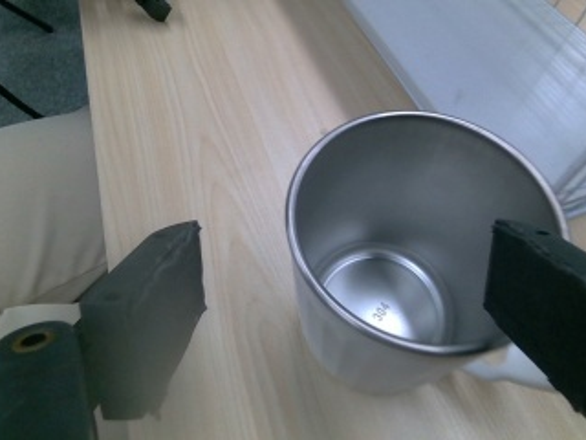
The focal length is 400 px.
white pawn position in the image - Not in this picture
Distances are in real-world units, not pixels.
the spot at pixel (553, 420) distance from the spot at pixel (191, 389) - 16.9 cm
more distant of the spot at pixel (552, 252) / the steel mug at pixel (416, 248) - The steel mug at pixel (416, 248)
